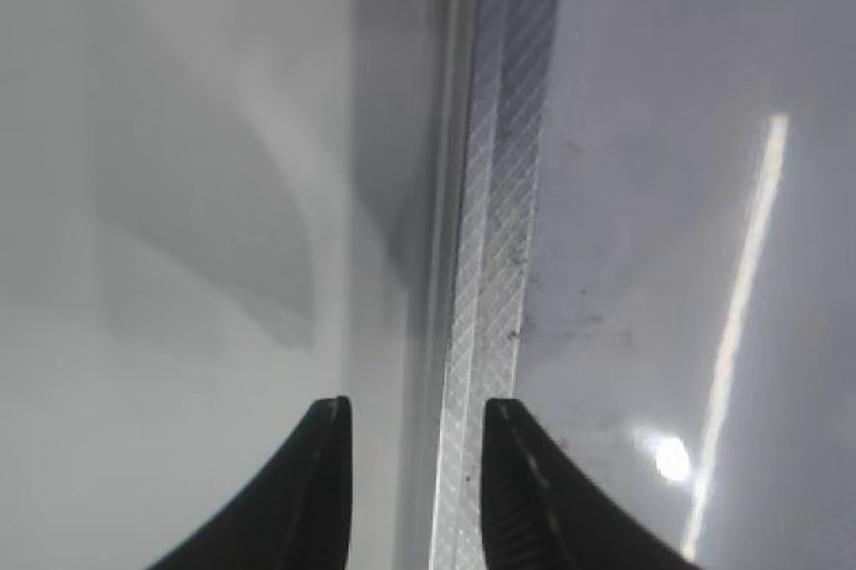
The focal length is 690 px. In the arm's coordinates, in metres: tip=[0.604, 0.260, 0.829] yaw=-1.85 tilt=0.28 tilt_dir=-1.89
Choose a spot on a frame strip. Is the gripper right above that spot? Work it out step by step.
Frame strip: at (496, 235)
Spot straight below the gripper: (388, 400)
Offset right in the picture ≈ 0.020 m
Offset up in the picture ≈ 0.035 m
Picture right, in the arm's axes = (cos(yaw), sin(yaw)) = (cos(-1.85), sin(-1.85)) = (-0.276, -0.961)
Picture up, in the arm's axes = (-sin(yaw), cos(yaw)) = (0.961, -0.276)
Move = offset right × picture right + offset up × picture up = 0.020 × (-0.276, -0.961) + 0.035 × (0.961, -0.276) = (0.028, -0.029) m
Goal = tip + move = (0.604, 0.260) + (0.028, -0.029) = (0.632, 0.231) m
Length of the move = √(0.028² + (-0.029)²) = 0.040 m
Lined up (within 0.02 m)? 0.040 ≥ 0.02, so no
